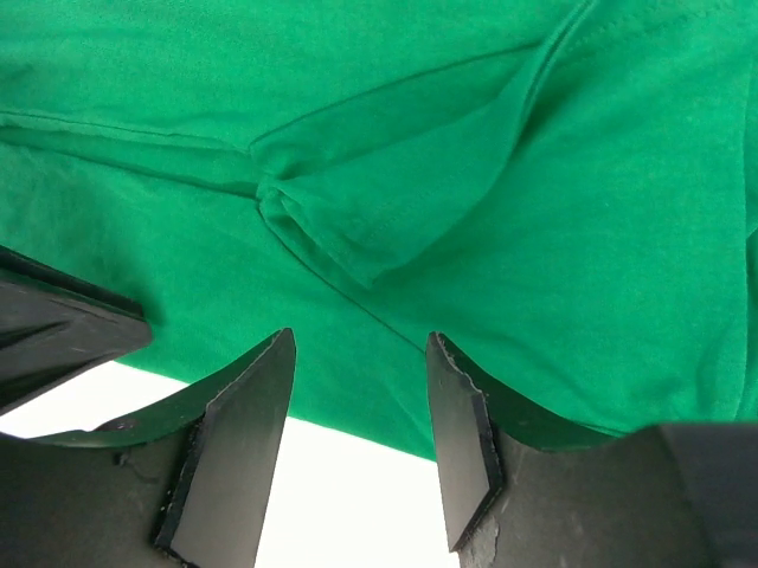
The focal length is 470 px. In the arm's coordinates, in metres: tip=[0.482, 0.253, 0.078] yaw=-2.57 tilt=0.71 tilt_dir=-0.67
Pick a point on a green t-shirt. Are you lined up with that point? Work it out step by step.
Green t-shirt: at (516, 178)
Spot straight below the gripper: (395, 306)
Gap right in the image ~ 0.046 m
Gap up in the image ~ 0.053 m
Image right, in the arm's axes = (cos(yaw), sin(yaw)) = (cos(-2.57), sin(-2.57)) = (-0.841, -0.541)
Image up, in the arm's axes = (-sin(yaw), cos(yaw)) = (0.541, -0.841)
Move = gap right * image right + gap up * image up = 0.046 * (-0.841, -0.541) + 0.053 * (0.541, -0.841) = (-0.010, -0.069) m
New position = tip + move = (0.482, 0.253) + (-0.010, -0.069) = (0.472, 0.184) m
Length of the move = sqrt((-0.010)**2 + (-0.069)**2) = 0.070 m
Lined up (within 0.02 m)? 0.070 >= 0.02, so no
